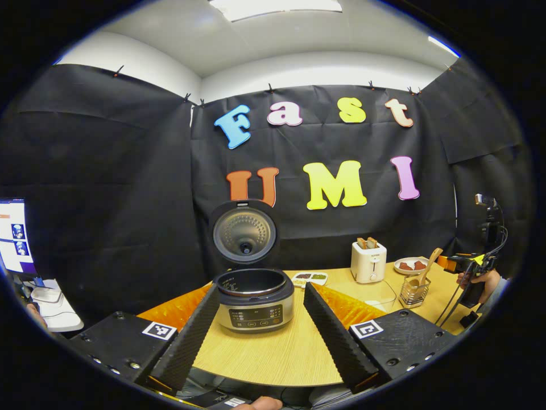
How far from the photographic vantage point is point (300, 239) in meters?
0.98

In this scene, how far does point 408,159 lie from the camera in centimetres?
87.5

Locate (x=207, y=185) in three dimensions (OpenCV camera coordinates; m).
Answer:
(-0.401, -0.134, 1.060)

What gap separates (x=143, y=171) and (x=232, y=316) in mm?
892

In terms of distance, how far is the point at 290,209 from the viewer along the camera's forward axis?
100.7cm

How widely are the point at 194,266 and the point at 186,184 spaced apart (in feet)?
1.93

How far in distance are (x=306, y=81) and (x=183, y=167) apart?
1.15 m

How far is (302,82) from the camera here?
1064mm

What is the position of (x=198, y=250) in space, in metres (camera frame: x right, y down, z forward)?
(-0.469, 0.324, 1.039)

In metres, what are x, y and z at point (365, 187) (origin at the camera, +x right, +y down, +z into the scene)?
(0.538, -0.115, 0.951)

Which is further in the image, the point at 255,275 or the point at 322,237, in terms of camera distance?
the point at 322,237

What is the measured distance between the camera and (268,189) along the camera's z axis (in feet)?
3.39

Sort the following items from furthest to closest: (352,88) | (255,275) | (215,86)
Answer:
1. (215,86)
2. (352,88)
3. (255,275)

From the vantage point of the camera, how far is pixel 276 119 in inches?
41.85

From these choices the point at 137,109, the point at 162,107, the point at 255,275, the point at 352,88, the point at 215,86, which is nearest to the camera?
the point at 255,275

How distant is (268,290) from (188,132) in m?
1.19

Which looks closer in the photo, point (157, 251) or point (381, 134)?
point (157, 251)

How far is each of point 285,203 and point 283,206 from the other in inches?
0.94

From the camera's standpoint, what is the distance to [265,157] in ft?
3.47

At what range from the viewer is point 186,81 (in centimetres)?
144.9

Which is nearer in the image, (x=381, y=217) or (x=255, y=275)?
(x=255, y=275)

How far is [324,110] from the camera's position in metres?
1.02

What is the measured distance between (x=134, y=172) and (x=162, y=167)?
187mm
